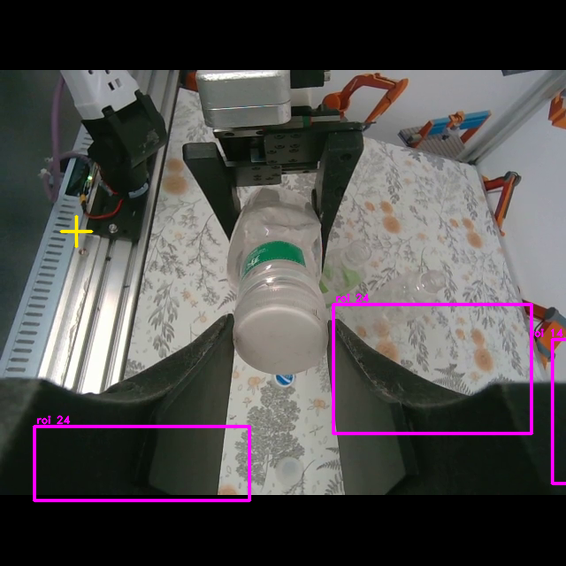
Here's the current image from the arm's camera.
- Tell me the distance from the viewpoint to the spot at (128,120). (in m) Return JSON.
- {"answer_m": 0.409}
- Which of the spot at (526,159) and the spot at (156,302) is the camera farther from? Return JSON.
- {"answer": "spot at (526,159)"}
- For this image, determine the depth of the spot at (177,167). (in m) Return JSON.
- {"answer_m": 0.581}
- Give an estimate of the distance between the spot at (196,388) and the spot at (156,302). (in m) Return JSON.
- {"answer_m": 0.422}
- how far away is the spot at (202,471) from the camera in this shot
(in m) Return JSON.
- {"answer_m": 0.091}
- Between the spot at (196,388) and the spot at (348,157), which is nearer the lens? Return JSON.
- {"answer": "spot at (196,388)"}
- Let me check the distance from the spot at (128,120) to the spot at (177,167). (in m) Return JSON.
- {"answer_m": 0.172}
